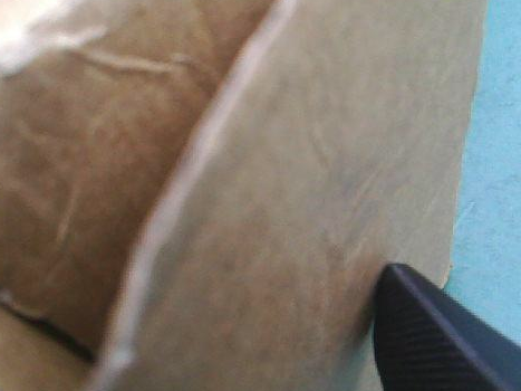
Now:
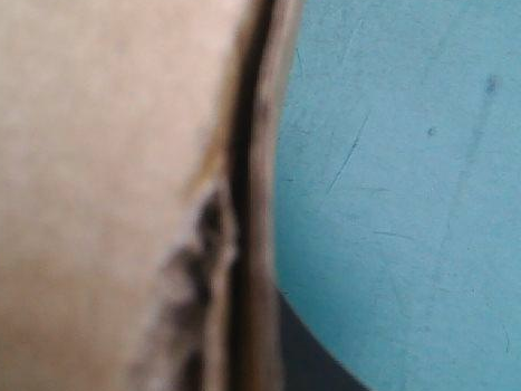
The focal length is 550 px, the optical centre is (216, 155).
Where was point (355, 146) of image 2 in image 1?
hidden
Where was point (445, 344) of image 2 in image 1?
out of view
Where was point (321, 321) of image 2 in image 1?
out of view
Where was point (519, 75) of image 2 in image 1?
out of view
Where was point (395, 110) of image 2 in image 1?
[496, 317]
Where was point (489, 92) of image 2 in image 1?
out of view
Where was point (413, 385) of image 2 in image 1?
out of view
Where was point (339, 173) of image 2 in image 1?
hidden
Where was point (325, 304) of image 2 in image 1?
out of view
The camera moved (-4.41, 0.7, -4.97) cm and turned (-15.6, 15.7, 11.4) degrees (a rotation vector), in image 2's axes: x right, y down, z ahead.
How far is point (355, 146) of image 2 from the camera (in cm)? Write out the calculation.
In image 1: hidden, so can't triangulate
Depth: about 27.8 cm
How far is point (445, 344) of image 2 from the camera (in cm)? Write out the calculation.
In image 1: out of view, so can't triangulate
Depth: about 25.7 cm
